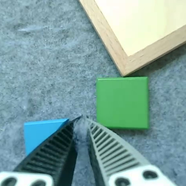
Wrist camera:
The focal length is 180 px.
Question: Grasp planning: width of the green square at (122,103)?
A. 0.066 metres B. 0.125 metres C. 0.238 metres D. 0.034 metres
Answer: D.

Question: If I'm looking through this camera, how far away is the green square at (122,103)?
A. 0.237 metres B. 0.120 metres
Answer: B.

